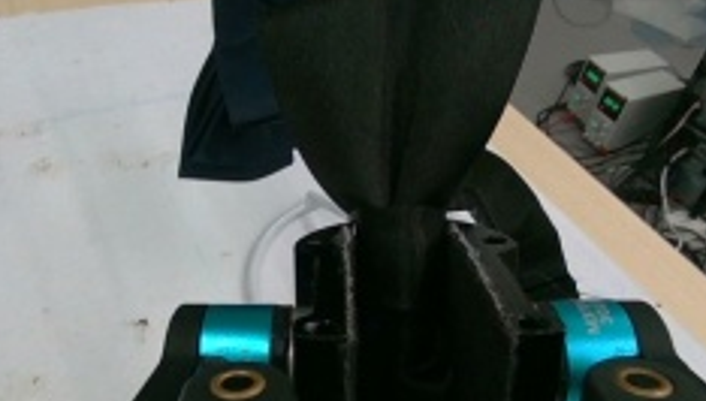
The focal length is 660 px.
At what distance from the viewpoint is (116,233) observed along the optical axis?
33.2 cm

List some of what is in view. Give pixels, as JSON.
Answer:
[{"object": "black bow tie", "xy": [402, 76]}, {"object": "navy bow tie", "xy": [230, 91]}]

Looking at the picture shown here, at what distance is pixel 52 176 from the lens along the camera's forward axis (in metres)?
0.36

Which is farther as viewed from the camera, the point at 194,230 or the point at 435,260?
the point at 194,230

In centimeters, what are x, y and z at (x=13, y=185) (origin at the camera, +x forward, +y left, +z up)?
(34.8, 18.3, 0.8)

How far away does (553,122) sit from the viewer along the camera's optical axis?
69.67 inches

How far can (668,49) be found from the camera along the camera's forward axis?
7.227ft

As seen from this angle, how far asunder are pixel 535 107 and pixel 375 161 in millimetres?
1853

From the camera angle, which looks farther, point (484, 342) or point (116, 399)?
point (116, 399)

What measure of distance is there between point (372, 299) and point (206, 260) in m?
0.25

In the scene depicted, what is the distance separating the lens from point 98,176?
36.3 cm

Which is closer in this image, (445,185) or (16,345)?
(445,185)

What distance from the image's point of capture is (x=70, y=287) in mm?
301

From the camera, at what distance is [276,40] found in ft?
0.30

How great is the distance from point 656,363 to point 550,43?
7.319 ft

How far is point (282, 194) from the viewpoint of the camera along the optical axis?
0.37 meters

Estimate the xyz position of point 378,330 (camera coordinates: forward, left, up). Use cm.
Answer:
(8.5, -0.3, -1.7)

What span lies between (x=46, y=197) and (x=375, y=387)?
31.1cm
